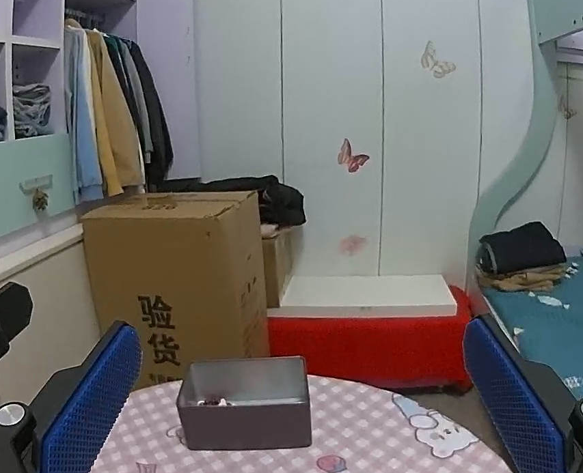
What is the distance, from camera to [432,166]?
1612 mm

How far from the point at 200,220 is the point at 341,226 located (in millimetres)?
843

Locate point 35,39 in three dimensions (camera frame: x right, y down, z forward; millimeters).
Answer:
(-758, -563, 974)

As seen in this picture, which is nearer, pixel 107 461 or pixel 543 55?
pixel 107 461

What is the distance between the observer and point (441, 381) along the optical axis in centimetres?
147.1

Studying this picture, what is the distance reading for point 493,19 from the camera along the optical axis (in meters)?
1.396

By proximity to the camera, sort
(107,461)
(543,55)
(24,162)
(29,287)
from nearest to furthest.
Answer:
1. (107,461)
2. (29,287)
3. (24,162)
4. (543,55)

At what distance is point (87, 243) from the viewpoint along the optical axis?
111.0 cm

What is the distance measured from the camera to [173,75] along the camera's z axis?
1.585 m

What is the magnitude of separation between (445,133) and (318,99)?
0.526 m

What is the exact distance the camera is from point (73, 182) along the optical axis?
1204 millimetres

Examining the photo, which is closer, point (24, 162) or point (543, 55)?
point (24, 162)

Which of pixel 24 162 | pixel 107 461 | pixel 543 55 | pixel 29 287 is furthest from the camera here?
pixel 543 55

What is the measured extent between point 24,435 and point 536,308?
4.874 ft

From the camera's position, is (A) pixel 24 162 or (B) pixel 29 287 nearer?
(B) pixel 29 287

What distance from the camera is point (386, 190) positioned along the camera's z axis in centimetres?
167.1

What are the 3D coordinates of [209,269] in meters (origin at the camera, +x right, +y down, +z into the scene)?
(-0.207, 0.086, 1.055)

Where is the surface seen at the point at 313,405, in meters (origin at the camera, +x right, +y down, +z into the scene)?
(0.027, 0.218, 0.514)

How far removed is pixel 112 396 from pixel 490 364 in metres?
0.098

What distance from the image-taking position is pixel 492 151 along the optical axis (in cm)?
154.9

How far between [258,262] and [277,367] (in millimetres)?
826

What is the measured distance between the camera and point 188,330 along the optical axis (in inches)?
44.32

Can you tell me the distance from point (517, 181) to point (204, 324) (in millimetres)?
1313
